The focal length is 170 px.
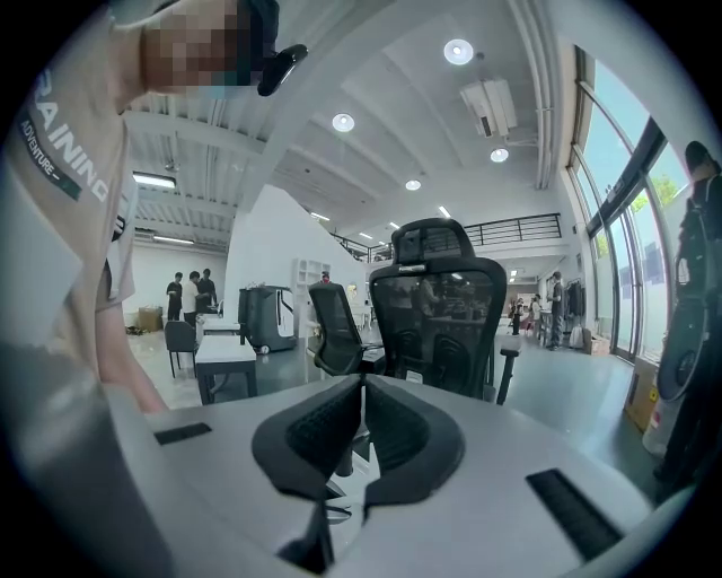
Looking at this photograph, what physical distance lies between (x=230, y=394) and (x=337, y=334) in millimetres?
1211

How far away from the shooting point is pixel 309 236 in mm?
4176

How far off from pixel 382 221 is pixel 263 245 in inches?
187.63

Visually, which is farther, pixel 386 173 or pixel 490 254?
pixel 386 173

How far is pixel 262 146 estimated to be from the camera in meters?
1.394

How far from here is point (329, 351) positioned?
116.5 centimetres

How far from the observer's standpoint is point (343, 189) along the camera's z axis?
225.15 inches

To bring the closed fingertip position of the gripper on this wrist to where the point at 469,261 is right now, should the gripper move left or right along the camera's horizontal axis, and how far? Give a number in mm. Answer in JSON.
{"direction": "right", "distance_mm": 303}

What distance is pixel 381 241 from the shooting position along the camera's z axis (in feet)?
22.674

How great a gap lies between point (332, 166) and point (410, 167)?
258.9 centimetres

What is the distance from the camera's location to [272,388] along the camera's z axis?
4.660 ft

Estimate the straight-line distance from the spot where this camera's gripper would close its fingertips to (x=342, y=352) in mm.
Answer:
997

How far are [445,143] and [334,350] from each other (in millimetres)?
5972

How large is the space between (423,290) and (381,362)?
67.5 cm

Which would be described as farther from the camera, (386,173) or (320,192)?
(320,192)

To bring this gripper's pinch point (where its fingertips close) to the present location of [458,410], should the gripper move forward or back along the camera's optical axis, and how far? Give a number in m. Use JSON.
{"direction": "back", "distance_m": 0.051}

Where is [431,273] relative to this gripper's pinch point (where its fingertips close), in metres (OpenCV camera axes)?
(0.215, -0.105, 0.397)

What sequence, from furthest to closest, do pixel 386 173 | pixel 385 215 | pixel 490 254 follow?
pixel 385 215 > pixel 386 173 > pixel 490 254

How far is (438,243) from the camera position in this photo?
1.717ft

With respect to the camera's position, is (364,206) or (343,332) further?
(364,206)

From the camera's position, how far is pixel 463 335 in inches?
19.44

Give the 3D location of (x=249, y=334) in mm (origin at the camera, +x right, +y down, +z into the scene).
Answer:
(-1810, 703, 2363)

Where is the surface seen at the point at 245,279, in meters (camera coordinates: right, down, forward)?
(-2.154, -0.200, 2.725)

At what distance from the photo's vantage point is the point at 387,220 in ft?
20.756

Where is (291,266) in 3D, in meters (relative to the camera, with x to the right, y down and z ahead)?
(-1.670, -0.541, 3.731)

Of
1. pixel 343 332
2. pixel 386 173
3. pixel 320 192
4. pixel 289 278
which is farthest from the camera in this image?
pixel 320 192

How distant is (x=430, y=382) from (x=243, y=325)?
1.424 metres
